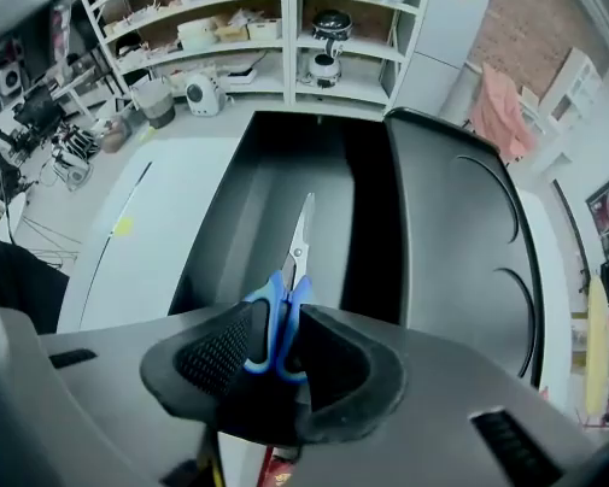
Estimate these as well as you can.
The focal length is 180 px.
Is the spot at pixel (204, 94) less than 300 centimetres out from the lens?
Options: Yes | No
Yes
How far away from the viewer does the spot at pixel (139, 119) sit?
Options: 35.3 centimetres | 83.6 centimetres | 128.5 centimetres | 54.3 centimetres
128.5 centimetres
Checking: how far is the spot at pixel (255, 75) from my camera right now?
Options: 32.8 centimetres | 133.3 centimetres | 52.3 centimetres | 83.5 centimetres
133.3 centimetres
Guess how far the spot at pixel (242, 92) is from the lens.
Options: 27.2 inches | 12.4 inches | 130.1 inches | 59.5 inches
59.5 inches
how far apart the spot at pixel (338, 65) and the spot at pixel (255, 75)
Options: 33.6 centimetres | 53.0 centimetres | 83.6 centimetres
83.6 centimetres
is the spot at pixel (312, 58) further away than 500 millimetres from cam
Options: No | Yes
Yes
